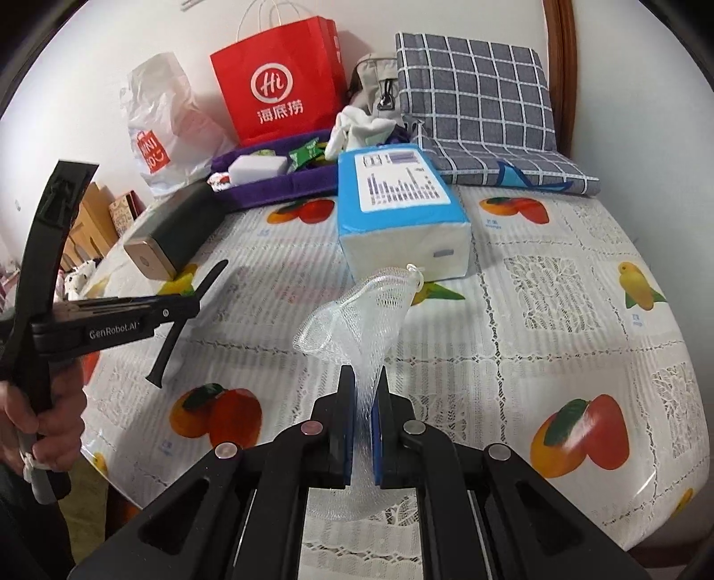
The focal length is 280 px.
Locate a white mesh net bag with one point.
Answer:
[357, 312]

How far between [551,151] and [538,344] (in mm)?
371

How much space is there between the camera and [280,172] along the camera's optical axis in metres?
0.35

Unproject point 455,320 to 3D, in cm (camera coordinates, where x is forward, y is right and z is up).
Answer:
(18.2, 6.4, -1.2)

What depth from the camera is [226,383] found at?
0.17m

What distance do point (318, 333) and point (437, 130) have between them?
1.249 ft

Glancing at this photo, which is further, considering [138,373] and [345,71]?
[345,71]

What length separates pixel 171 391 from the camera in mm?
174

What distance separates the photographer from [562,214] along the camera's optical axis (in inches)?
9.69

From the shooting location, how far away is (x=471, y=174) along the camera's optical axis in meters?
0.28

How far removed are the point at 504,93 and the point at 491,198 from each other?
0.800ft

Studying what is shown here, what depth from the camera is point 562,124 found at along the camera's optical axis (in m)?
0.40

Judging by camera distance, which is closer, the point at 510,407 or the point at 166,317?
the point at 510,407

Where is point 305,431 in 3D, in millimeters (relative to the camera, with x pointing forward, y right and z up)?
(73, -17, -37)

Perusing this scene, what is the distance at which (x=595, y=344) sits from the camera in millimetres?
147

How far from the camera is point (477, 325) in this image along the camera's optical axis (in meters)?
0.18

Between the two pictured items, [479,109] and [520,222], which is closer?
[520,222]

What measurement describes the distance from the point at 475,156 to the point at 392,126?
12.5 cm
